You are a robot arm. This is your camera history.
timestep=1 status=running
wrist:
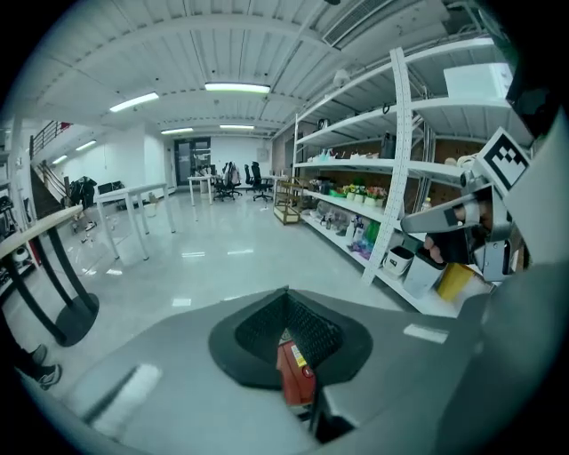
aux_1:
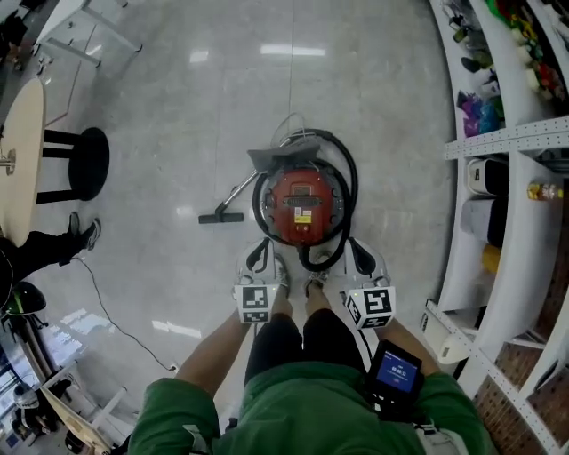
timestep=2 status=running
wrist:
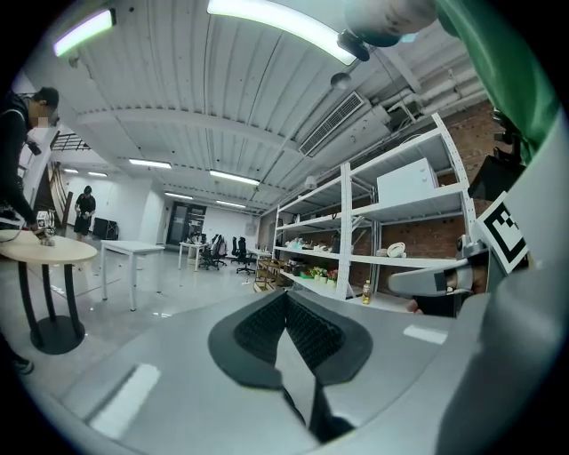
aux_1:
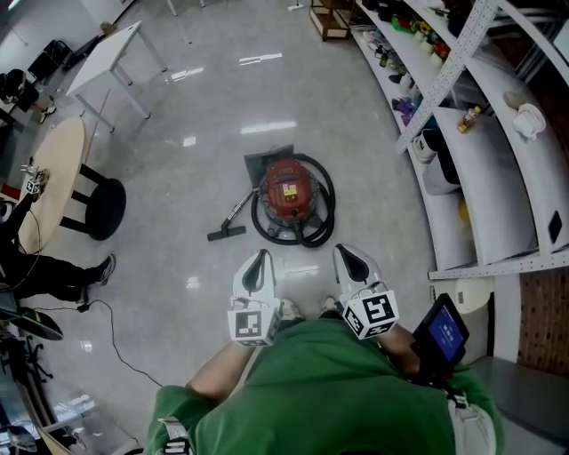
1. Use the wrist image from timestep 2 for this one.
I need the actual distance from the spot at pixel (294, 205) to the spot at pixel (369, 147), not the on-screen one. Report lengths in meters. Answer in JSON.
{"answer_m": 1.59}
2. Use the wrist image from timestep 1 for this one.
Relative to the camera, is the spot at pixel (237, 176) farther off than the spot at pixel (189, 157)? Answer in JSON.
{"answer": false}
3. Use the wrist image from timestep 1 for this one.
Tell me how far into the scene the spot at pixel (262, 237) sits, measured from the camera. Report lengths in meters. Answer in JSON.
{"answer_m": 1.77}
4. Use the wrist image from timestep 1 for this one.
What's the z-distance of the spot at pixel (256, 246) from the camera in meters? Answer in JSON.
{"answer_m": 1.55}
